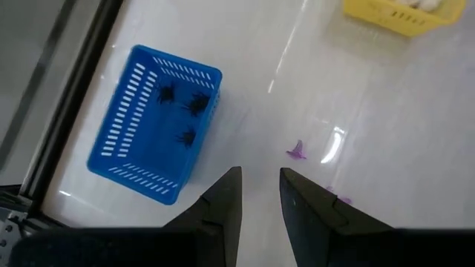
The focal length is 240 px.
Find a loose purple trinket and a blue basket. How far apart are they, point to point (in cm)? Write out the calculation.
Loose purple trinket: pixel (297, 150), depth ~ 28.9 cm
Blue basket: pixel (127, 141), depth ~ 30.6 cm
Offset across the image ~ 21.4 cm
Depth offset = 30.6 - 28.9 = 1.7 cm
Distance = sqrt(offset across the image**2 + depth offset**2) = sqrt(21.4**2 + 1.7**2) = 21.5 cm
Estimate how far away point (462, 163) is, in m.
0.26
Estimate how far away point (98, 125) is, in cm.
33.3
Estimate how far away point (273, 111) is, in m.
0.30
